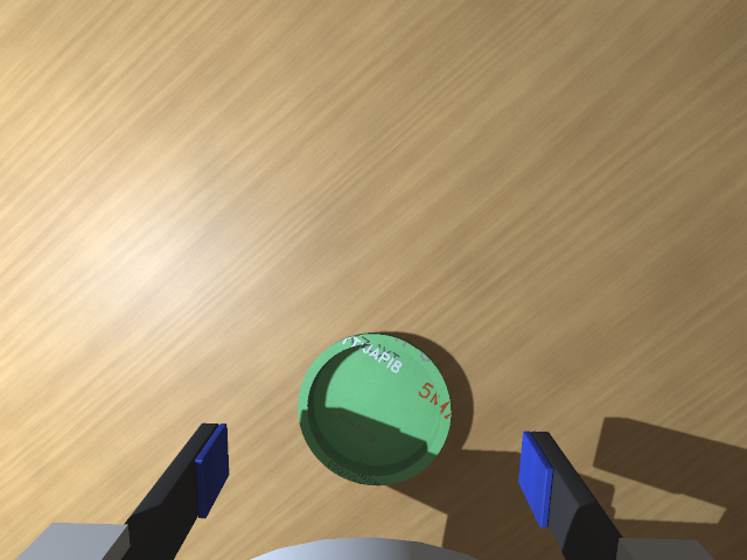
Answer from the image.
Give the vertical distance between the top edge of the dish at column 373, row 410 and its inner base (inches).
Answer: 0.3 inches.
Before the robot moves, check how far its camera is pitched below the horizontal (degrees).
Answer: 84 deg.
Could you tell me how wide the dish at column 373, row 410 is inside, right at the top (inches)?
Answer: 2.1 inches.
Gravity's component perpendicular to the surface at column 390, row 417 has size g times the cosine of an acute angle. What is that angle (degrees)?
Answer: 0 deg.
